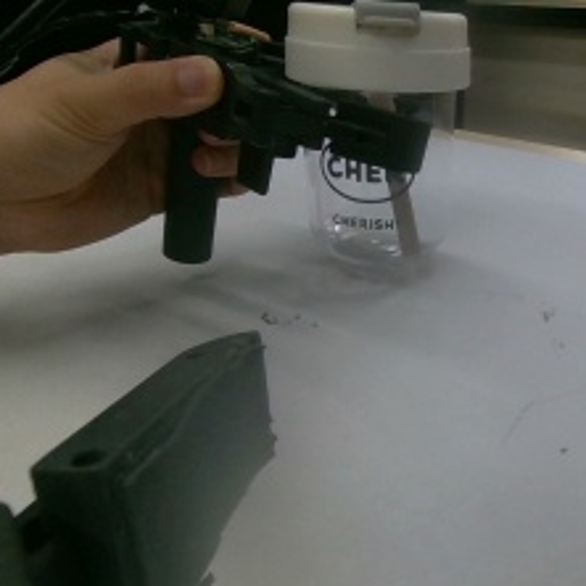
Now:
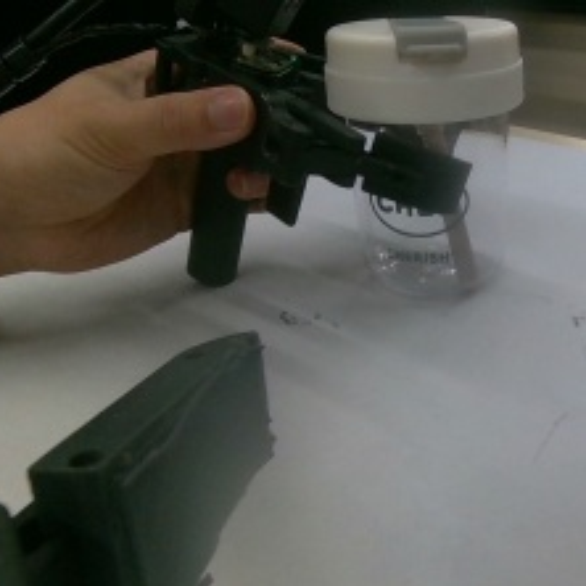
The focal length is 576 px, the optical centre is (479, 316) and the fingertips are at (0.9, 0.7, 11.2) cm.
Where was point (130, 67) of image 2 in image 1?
[97, 55]
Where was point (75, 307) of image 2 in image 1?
[58, 305]
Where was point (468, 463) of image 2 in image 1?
[436, 443]
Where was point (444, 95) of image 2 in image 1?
[399, 67]
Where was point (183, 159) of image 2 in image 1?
[153, 140]
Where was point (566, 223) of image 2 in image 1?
[528, 219]
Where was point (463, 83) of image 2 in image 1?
[416, 57]
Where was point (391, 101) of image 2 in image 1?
[351, 68]
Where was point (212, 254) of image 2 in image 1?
[187, 235]
